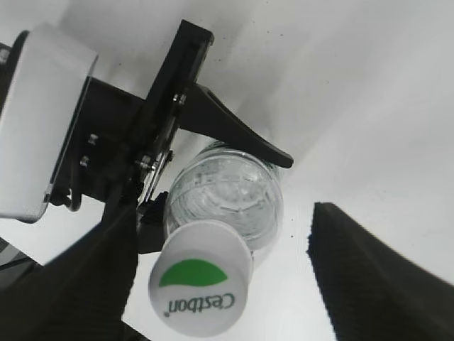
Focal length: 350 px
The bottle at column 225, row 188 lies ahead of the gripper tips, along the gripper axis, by 0.052 metres.
